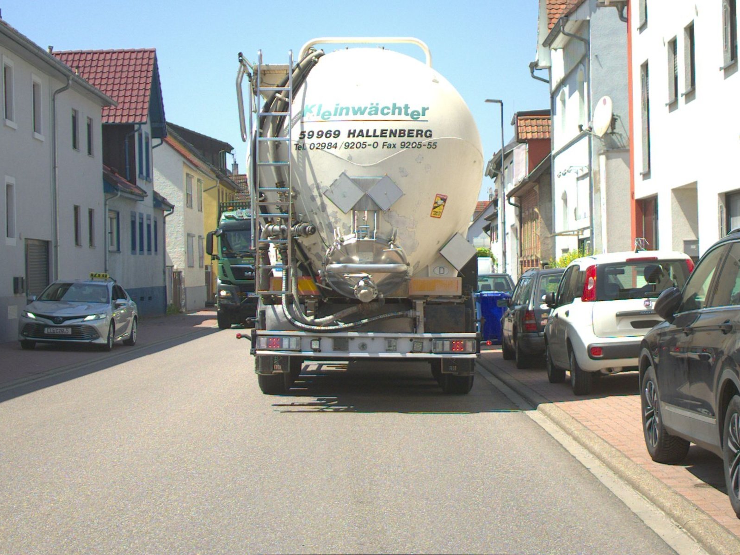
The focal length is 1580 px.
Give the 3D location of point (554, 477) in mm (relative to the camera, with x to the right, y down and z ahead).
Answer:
(1317, 1412, 11298)

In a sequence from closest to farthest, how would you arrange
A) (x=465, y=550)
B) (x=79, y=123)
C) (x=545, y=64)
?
(x=465, y=550) → (x=79, y=123) → (x=545, y=64)

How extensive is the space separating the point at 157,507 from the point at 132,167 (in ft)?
154

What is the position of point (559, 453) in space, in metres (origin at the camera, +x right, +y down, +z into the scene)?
(1.52, 1.40, 12.65)

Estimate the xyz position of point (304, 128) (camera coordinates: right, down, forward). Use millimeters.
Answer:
(-656, -1491, 15921)

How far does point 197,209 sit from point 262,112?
55698 mm

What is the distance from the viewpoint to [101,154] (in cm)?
4640

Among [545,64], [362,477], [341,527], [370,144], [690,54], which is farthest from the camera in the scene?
[545,64]

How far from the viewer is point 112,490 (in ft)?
34.5

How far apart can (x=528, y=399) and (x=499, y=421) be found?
8.95 feet

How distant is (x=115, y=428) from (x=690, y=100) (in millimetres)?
14955

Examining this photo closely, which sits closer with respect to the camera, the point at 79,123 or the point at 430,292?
the point at 430,292

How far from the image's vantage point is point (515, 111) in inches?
2435

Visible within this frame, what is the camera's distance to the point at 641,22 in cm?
3289

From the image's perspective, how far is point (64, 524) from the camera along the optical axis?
9.20 m

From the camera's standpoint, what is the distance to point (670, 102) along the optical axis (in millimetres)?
29404

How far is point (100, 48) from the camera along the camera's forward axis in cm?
5827

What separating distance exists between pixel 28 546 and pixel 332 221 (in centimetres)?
781

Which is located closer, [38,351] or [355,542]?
[355,542]

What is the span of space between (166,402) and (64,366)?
28.9 ft

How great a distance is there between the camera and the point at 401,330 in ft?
53.1

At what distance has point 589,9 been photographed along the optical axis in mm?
37878
